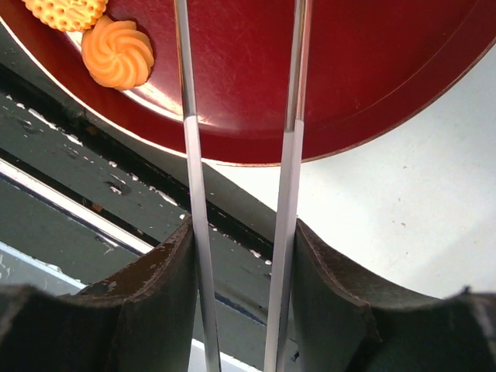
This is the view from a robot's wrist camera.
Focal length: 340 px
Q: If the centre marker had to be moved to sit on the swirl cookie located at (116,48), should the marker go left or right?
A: left
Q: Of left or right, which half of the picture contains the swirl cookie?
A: left
